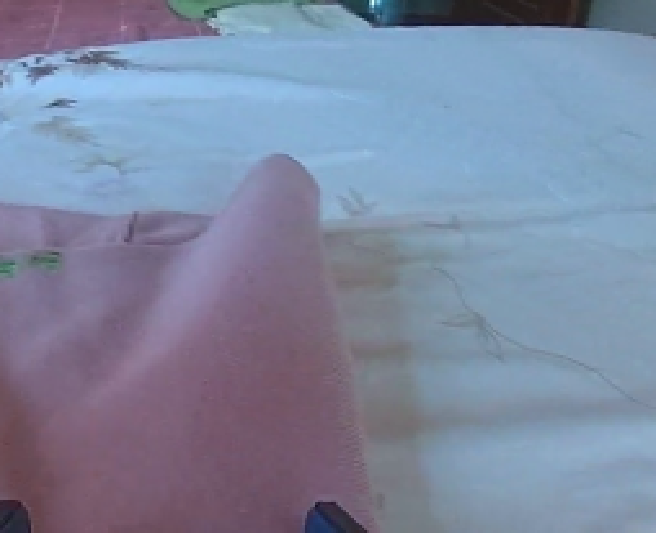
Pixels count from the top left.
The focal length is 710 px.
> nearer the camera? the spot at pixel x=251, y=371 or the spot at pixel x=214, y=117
The spot at pixel x=251, y=371.
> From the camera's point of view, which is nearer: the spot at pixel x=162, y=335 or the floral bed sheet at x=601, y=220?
The spot at pixel x=162, y=335.
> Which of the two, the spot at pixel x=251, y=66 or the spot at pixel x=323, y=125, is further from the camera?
The spot at pixel x=251, y=66.
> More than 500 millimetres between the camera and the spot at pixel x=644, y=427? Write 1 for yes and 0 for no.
0
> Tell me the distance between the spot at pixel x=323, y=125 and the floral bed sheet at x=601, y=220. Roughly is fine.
163 millimetres.
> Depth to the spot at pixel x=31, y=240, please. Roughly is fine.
291 millimetres.
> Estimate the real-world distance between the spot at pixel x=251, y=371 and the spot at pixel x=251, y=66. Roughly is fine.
331 millimetres.
